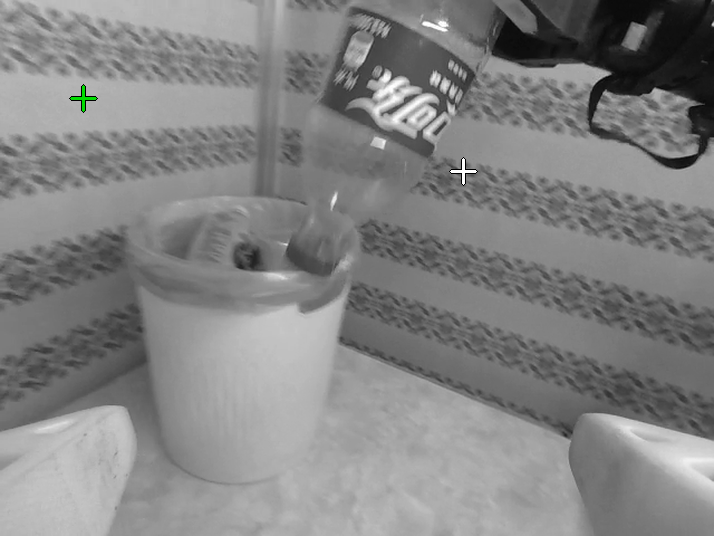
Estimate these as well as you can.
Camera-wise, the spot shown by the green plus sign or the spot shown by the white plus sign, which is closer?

The spot shown by the green plus sign

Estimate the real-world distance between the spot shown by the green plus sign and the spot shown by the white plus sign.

54.9 centimeters

